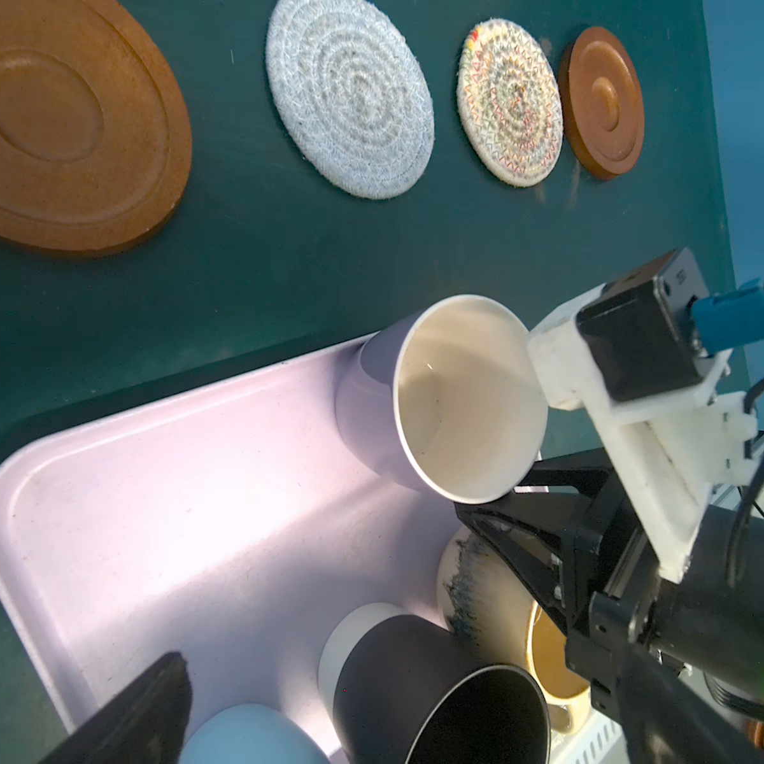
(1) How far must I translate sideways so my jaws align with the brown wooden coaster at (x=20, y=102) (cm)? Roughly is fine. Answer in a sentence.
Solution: To be in line with the brown wooden coaster at (x=20, y=102), the fingertips should slide 15 cm to the left.
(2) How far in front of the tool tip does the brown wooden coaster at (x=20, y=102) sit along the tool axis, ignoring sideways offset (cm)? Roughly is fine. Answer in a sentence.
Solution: Projected onto the approach axis, the distance from the fingertips to the brown wooden coaster at (x=20, y=102) comes to 15 cm.
